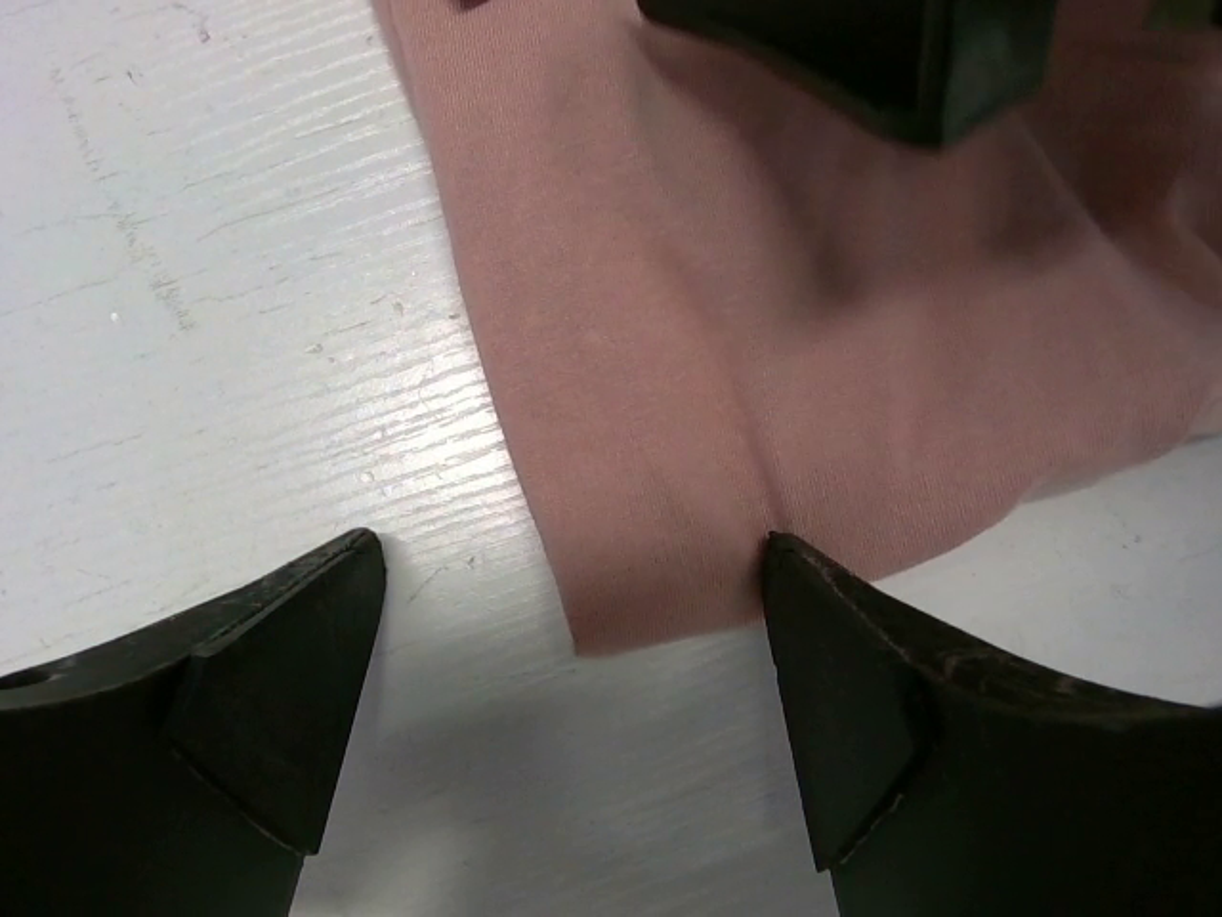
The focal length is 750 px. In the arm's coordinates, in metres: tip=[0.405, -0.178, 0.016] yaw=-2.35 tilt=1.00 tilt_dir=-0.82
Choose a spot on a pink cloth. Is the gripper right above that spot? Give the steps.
Pink cloth: pixel (757, 316)
Spot straight below the gripper: (569, 549)
Offset right in the picture ~ 0.038 m
Offset up in the picture ~ 0.047 m
Picture right, in the arm's axes = (cos(yaw), sin(yaw)) = (cos(-2.35), sin(-2.35)) = (-0.703, -0.711)
Picture up, in the arm's axes = (-sin(yaw), cos(yaw)) = (0.711, -0.703)
Move = offset right * picture right + offset up * picture up = 0.038 * (-0.703, -0.711) + 0.047 * (0.711, -0.703) = (0.007, -0.060) m
Goal = tip + move = (0.405, -0.178) + (0.007, -0.060) = (0.412, -0.238) m
Length of the move = sqrt(0.007**2 + (-0.060)**2) = 0.060 m
Lined up (within 0.02 m)? 0.060 >= 0.02, so no
